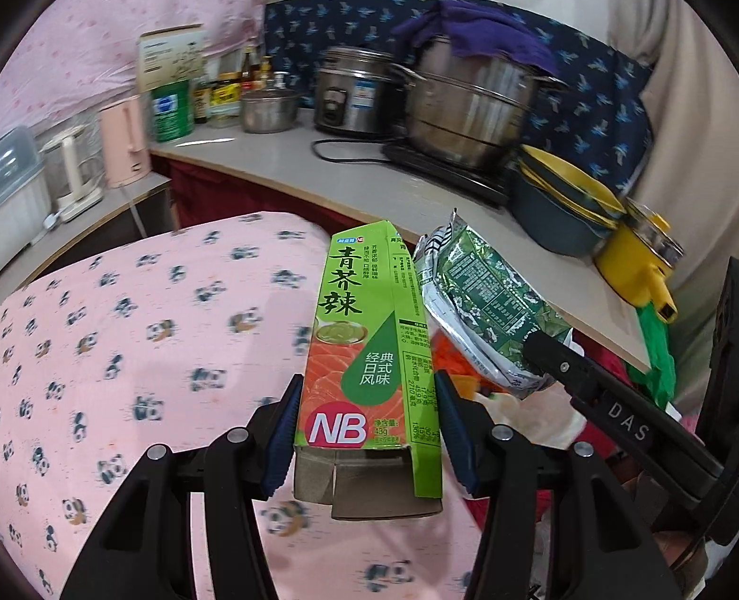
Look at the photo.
(1) Between the panda cloth at (130, 336) and the green wasabi box at (367, 345), which is nearer the lens? Reply in plain English.
Solution: Should be the green wasabi box.
(2) I'm trying to figure out if pixel (235, 296) or pixel (404, 364) is closer to the camera. Which? Reply in plain English.
Solution: I'd say pixel (404, 364).
(3) Depth reading at pixel (152, 127)? Reply in plain English.
Solution: 0.576 meters or so.
(4) Find the depth of pixel (148, 333). Reply in plain English.
Solution: The depth is 0.251 meters.
